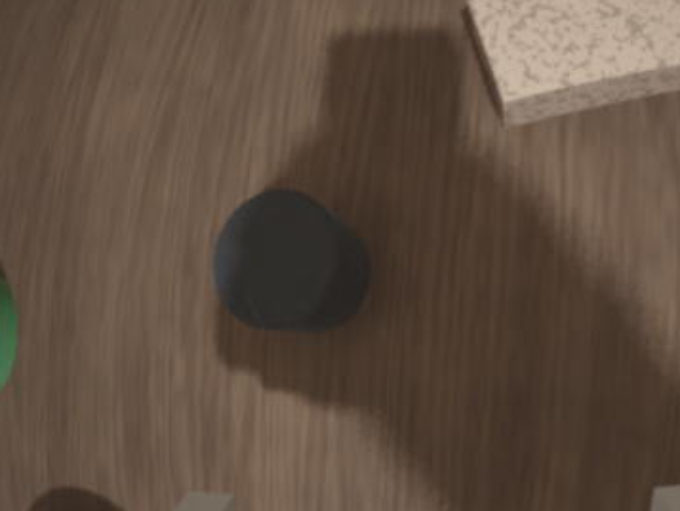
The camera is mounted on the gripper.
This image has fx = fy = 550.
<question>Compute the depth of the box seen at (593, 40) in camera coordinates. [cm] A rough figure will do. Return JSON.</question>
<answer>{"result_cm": 16}</answer>
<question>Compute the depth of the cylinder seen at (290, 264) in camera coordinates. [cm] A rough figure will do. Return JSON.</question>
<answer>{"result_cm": 17}</answer>
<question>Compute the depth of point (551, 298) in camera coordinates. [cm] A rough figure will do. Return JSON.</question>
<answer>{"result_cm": 18}</answer>
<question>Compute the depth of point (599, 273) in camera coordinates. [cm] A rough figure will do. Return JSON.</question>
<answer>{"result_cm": 17}</answer>
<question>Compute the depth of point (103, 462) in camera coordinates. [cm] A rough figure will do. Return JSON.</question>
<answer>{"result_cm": 22}</answer>
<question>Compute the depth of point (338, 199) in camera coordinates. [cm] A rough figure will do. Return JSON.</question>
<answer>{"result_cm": 21}</answer>
